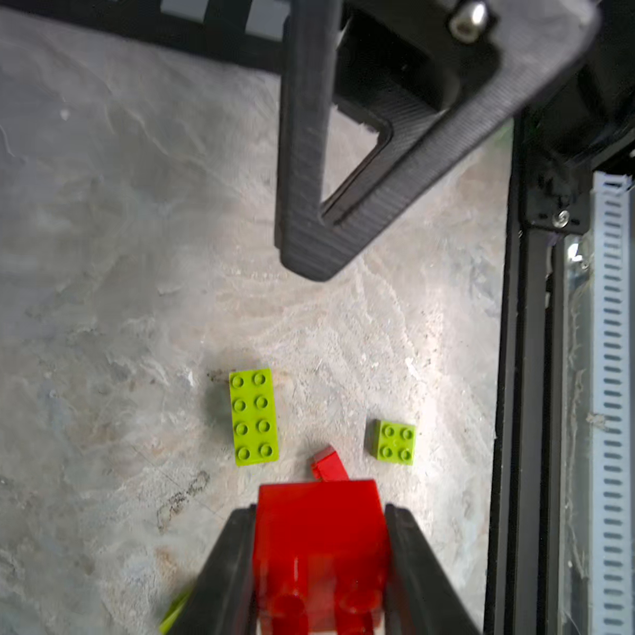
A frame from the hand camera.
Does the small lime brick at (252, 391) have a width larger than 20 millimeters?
Yes

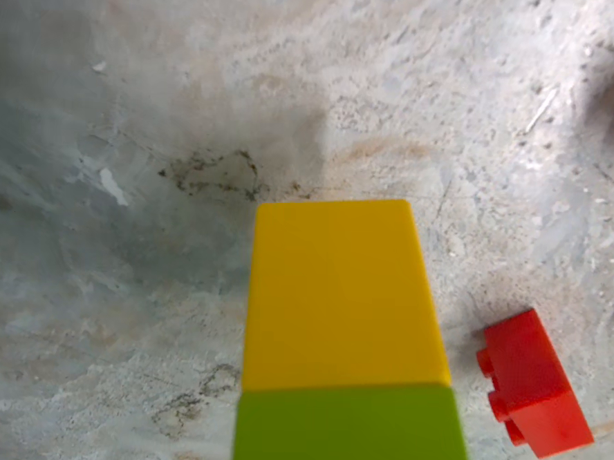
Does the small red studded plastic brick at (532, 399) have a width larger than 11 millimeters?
Yes

